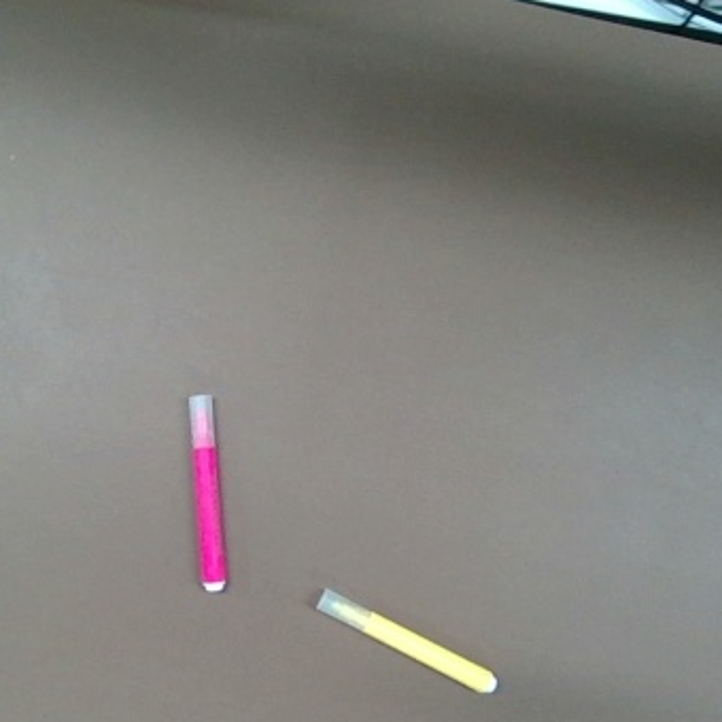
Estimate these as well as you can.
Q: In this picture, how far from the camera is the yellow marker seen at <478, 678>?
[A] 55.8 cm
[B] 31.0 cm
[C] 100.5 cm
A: A
